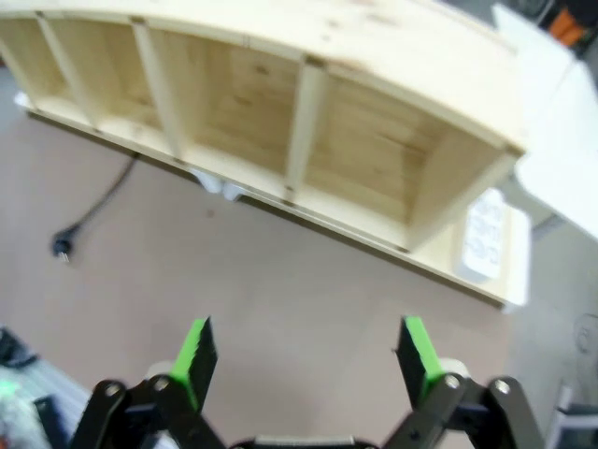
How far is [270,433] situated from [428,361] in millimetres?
427

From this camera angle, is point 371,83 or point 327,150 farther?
point 327,150

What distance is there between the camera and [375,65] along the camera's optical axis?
26.0 cm

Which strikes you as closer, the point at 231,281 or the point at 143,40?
the point at 143,40

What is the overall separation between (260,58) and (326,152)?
19.2cm

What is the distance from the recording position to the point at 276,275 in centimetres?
52.8

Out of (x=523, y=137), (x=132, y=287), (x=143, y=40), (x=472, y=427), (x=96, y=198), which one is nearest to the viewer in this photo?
(x=472, y=427)

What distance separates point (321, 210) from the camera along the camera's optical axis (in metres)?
0.502

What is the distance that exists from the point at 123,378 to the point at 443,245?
1.814 feet

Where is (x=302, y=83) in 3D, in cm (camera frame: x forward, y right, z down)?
(29.2, 0.2, -13.6)

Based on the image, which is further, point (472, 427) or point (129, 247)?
point (129, 247)

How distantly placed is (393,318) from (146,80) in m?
0.620

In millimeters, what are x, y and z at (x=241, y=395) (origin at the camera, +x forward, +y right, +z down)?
(452, -85, 239)

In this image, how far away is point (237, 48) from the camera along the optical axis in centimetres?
49.4

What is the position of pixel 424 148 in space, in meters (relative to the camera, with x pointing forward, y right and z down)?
(0.546, 0.216, -0.144)

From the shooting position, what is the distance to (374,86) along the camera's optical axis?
10.49 inches

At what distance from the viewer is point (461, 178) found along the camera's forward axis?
0.362m

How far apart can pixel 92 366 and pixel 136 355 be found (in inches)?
3.24

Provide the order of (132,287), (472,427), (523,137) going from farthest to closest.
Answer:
(132,287) → (523,137) → (472,427)

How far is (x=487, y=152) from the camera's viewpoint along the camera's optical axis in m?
0.306

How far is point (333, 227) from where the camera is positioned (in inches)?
20.53

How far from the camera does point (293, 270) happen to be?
53.5 centimetres

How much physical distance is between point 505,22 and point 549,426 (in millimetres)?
2129
